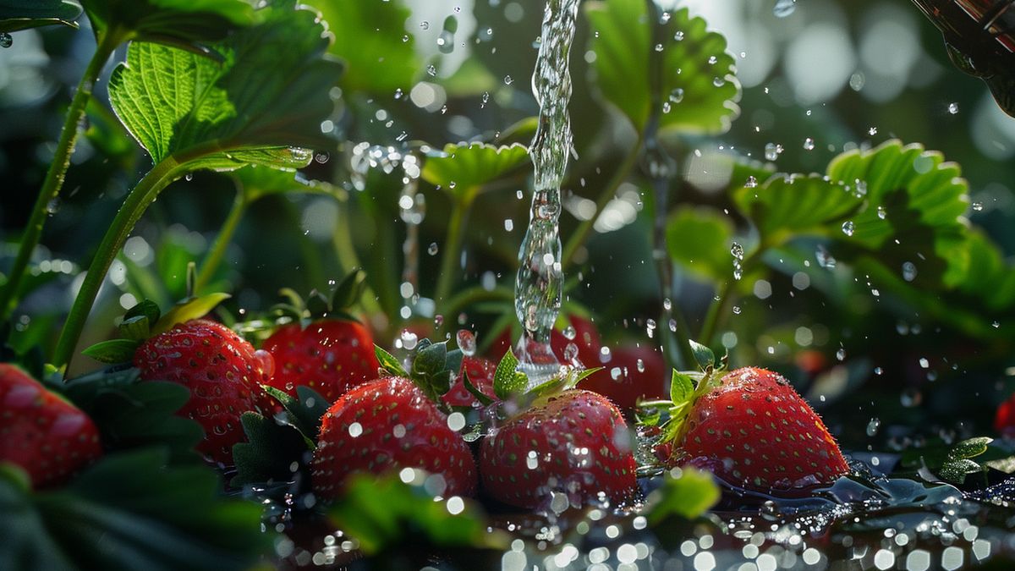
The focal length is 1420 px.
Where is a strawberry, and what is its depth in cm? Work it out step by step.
Pixel: (754, 434)
Opposite edges: (677, 405), (847, 466)
Size in the image = sqrt((847 - 677)^2 + (466 - 405)^2) = 181 px
Actual size: about 4.0 cm
Distance = focal length * actual size / size in the image = 1420 * 4.0 / 181 = 31.4 cm
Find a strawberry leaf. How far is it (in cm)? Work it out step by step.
Pixel: (267, 451)
Opposite edges: (229, 480), (298, 430)
Size in the image = sqrt((298 - 229)^2 + (480 - 430)^2) = 85 px
Actual size: about 1.8 cm
Distance = focal length * actual size / size in the image = 1420 * 1.8 / 85 = 30.1 cm
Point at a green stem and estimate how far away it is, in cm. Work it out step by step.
Pixel: (112, 250)
Opposite edges: (52, 362), (168, 156)
Size in the image = sqrt((168 - 52)^2 + (362 - 156)^2) = 236 px
Actual size: about 5.2 cm
Distance = focal length * actual size / size in the image = 1420 * 5.2 / 236 = 31.3 cm
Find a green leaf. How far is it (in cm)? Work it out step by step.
Pixel: (409, 517)
Opposite edges: (334, 505), (507, 537)
Size in the image = sqrt((507 - 334)^2 + (537 - 505)^2) = 176 px
Actual size: about 2.9 cm
Distance = focal length * actual size / size in the image = 1420 * 2.9 / 176 = 23.4 cm
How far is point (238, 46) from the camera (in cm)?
31.9
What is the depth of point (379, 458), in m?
0.290
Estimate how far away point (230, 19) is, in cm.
30.9
